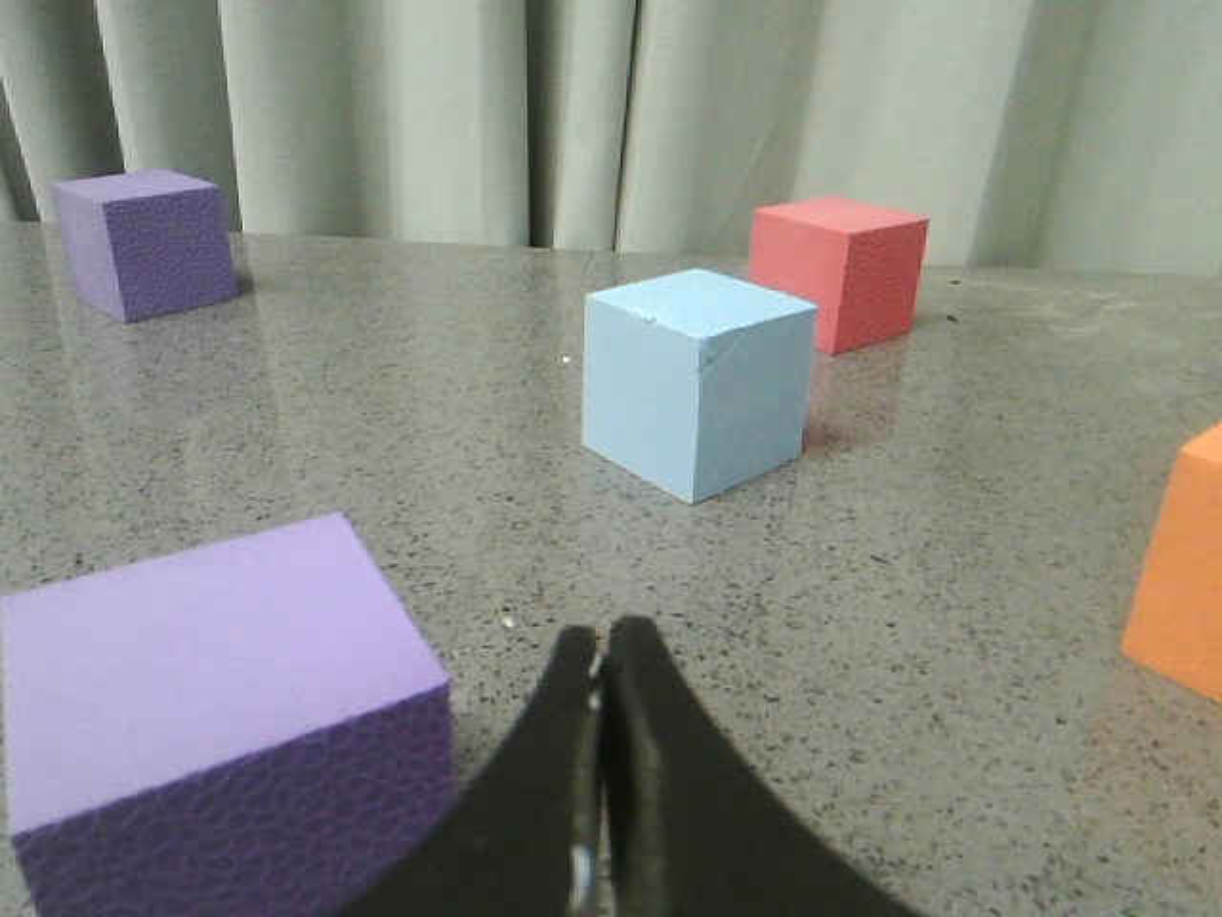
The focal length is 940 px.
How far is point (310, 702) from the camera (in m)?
0.145
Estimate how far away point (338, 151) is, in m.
0.640
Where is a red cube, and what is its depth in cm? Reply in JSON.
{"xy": [842, 253], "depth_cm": 43.7}
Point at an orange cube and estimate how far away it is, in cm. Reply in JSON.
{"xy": [1173, 635], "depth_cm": 24.4}
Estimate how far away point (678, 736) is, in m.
0.085
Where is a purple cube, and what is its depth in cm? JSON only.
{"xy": [146, 243], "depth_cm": 46.5}
